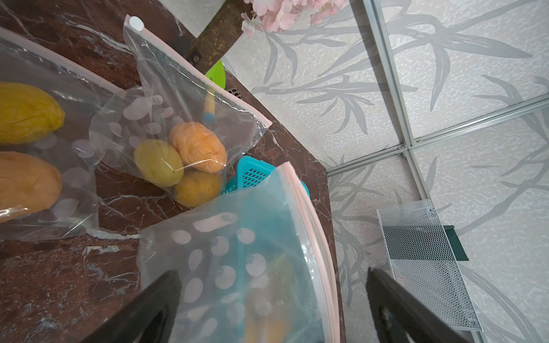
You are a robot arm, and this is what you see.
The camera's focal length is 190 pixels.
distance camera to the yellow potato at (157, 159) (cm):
26.2
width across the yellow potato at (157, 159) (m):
0.054
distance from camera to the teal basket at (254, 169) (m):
0.395
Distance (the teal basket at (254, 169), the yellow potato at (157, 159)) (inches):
7.1
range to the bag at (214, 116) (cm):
33.9
